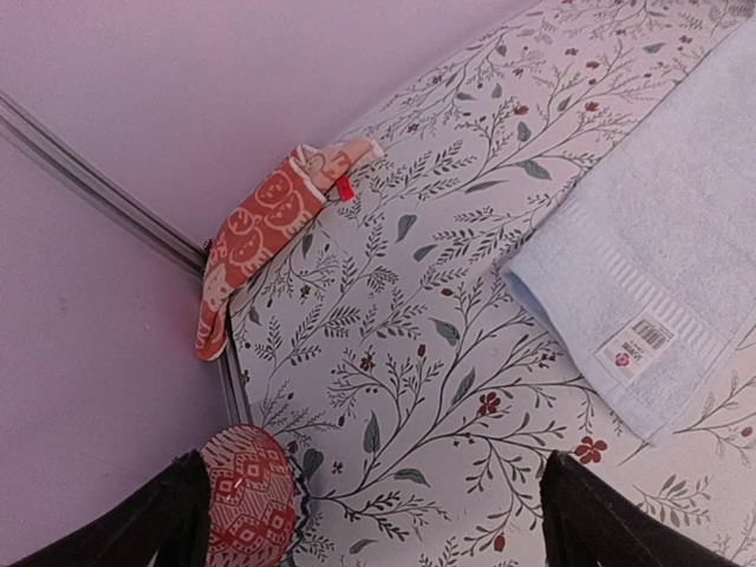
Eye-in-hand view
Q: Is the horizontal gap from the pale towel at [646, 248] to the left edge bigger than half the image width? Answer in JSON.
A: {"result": "yes"}
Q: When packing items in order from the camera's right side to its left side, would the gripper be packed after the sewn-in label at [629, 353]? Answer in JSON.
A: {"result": "yes"}
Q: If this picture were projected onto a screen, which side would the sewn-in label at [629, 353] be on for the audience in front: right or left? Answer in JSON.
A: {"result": "right"}
